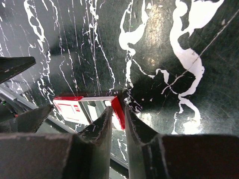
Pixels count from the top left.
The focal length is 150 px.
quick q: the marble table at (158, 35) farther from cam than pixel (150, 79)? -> No
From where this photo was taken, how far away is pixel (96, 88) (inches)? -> 6.5
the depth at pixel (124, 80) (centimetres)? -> 13.4
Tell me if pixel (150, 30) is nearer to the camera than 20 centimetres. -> Yes
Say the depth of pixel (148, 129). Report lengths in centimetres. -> 8.6
